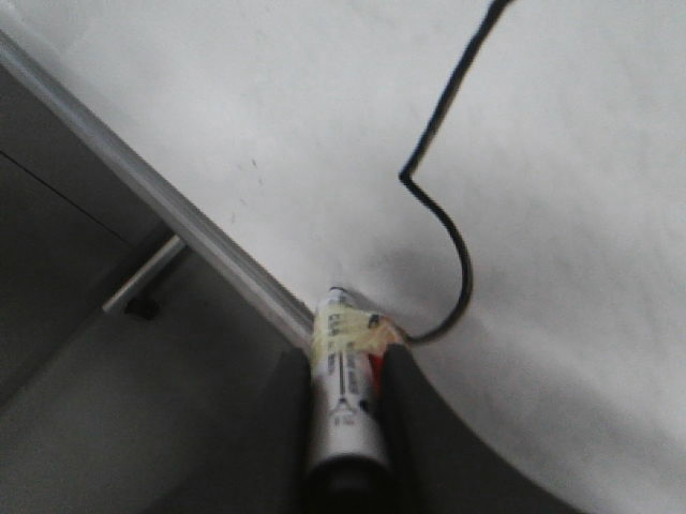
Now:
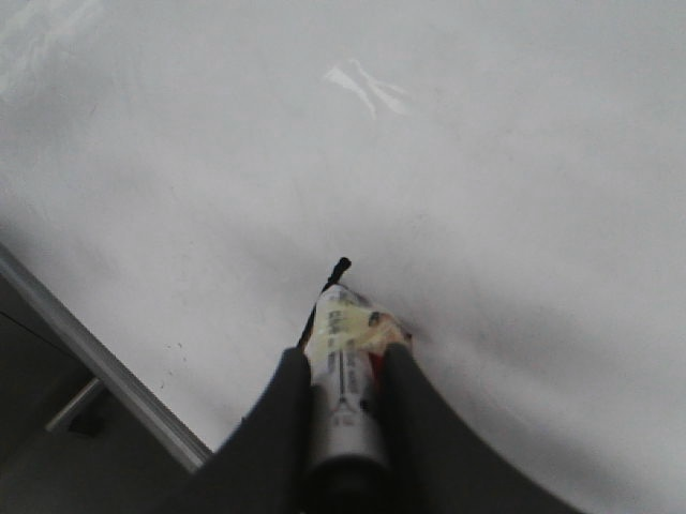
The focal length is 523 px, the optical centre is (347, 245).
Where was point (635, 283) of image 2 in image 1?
out of view
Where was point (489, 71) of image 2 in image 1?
out of view
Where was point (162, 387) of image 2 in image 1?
[232, 220]
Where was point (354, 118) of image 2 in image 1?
out of view
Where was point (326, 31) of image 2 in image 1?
out of view
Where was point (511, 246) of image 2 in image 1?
out of view
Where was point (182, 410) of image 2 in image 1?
[258, 247]
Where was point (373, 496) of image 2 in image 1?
on the gripper
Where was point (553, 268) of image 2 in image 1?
out of view
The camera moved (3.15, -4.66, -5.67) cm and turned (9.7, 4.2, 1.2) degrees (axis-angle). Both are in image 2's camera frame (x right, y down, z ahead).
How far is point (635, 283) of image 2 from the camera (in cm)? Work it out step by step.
Match in image 1: out of view, so can't triangulate
Estimated depth ≈ 15.1 cm
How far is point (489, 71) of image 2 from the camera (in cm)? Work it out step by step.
Match in image 1: out of view, so can't triangulate
Estimated depth ≈ 16.4 cm
